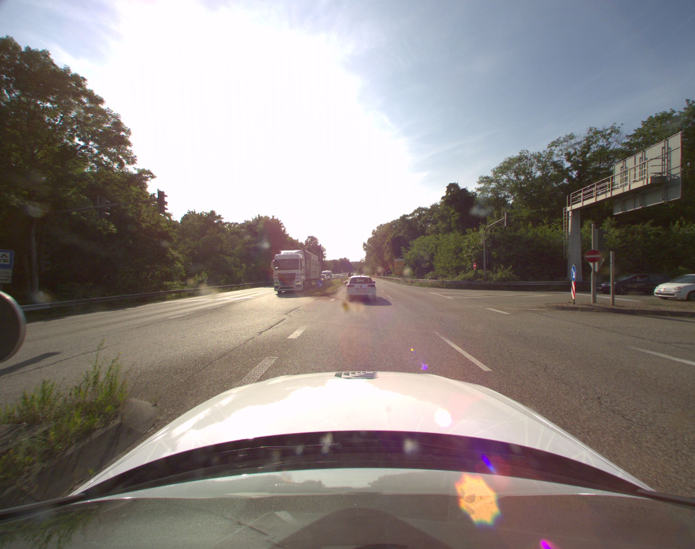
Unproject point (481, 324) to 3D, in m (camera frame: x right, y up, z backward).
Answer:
(3.83, -1.52, -7.72)

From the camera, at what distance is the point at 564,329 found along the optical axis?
23.1 ft

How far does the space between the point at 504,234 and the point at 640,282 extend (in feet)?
34.9

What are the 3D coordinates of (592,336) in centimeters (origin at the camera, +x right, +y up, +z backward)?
(585, -152, -632)

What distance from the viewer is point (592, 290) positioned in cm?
2089

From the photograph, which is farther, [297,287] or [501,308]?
[297,287]

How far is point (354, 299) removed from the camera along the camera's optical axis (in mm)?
15431

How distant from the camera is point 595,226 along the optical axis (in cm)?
3210

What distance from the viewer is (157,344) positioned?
6038 mm

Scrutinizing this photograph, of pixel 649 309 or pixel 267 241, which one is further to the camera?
pixel 267 241

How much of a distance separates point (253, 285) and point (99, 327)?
3352 centimetres

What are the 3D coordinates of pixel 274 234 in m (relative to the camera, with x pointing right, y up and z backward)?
(-17.12, 8.44, -57.37)

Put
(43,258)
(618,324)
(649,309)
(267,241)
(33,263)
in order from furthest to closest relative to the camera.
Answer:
(267,241), (33,263), (43,258), (649,309), (618,324)

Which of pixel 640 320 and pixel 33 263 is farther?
pixel 33 263

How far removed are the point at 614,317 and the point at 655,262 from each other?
90.3ft

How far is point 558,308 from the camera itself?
11.1m

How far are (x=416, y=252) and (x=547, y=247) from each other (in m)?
21.4

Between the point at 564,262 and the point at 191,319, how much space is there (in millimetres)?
29922

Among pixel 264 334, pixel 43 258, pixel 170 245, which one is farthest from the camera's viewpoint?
pixel 170 245

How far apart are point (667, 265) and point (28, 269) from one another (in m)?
52.3

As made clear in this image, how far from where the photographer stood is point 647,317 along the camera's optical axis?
29.7 feet

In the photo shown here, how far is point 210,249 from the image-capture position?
42.1 m

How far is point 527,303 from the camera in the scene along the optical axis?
13461 millimetres
